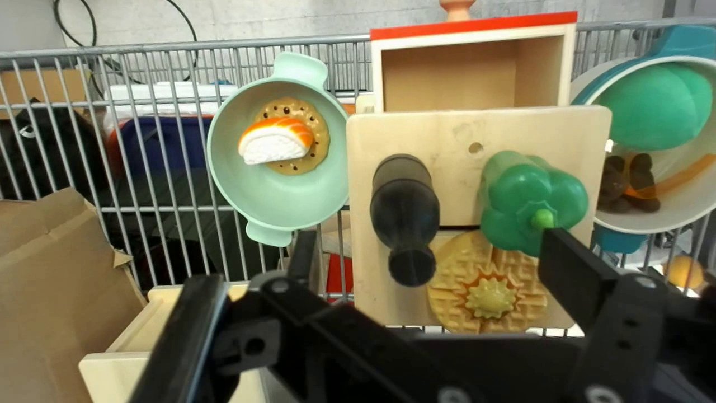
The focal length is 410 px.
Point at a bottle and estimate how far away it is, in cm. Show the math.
Pixel: (406, 207)
Endpoints: (371, 221), (439, 221)
Size in the image = 439 - 371 = 68 px
Actual size ≈ 3.1 cm
Distance from the camera = focal length * actual size / size in the image = 410 * 3.1 / 68 = 18.7 cm
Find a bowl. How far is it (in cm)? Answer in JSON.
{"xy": [274, 201], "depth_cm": 35.2}
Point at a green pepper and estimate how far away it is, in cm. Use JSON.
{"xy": [531, 201], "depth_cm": 19.0}
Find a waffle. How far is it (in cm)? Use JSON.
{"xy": [486, 290], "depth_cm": 24.2}
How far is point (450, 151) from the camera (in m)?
0.242
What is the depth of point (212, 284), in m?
0.110
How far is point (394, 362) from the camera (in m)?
0.077
